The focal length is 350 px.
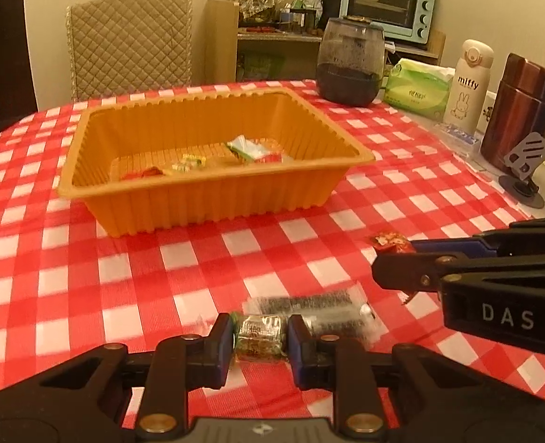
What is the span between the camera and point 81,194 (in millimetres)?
226

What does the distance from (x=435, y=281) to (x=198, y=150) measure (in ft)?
1.144

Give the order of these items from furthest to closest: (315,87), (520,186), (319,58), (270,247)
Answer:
(315,87) → (319,58) → (520,186) → (270,247)

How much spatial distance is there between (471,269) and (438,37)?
4.922ft

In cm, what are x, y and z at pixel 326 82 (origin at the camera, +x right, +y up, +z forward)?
(10.0, 25.5, 60.6)

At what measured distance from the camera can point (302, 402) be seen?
19.1 centimetres

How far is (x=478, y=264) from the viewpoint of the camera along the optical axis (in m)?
0.117

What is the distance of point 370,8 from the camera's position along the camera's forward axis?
1143mm

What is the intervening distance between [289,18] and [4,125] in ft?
8.504

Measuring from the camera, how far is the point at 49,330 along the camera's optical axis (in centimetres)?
20.7

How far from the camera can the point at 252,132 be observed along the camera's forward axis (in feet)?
1.486

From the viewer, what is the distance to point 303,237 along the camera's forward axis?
31.2 centimetres

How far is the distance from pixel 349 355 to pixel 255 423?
4.0 cm

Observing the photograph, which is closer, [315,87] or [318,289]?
[318,289]

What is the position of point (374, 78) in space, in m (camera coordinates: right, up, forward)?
(0.187, 0.263, 0.590)

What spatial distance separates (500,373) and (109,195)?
328 millimetres

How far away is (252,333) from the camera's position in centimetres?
14.0

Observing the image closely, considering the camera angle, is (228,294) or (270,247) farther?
(270,247)

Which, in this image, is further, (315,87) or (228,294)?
(315,87)

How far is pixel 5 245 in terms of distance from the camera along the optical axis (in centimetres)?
26.4

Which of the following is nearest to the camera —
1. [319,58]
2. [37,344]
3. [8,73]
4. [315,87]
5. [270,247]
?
[37,344]

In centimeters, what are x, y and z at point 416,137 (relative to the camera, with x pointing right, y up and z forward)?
(23.2, 13.7, 52.5)

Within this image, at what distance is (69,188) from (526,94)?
0.610 meters
